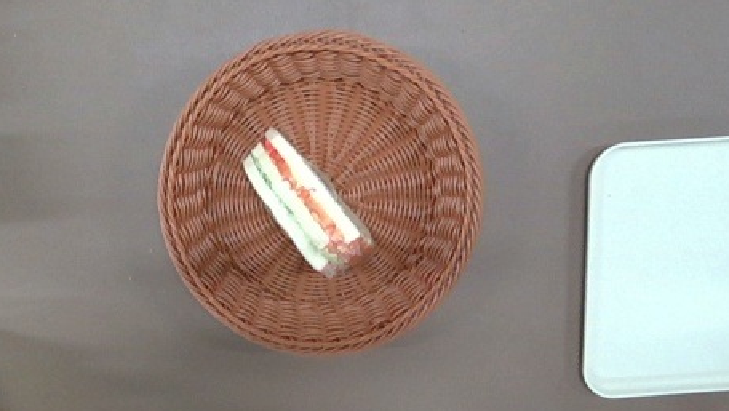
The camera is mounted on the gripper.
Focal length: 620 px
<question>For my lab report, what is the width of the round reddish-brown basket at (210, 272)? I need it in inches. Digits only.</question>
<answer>11.5</answer>
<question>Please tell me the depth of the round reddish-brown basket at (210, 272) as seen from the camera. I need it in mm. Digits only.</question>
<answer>596</answer>
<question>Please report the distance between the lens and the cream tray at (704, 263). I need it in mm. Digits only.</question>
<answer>623</answer>
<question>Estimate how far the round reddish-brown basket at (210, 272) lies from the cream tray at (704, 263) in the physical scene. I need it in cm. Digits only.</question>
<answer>49.5</answer>
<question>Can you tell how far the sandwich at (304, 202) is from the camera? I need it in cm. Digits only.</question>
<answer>51.7</answer>
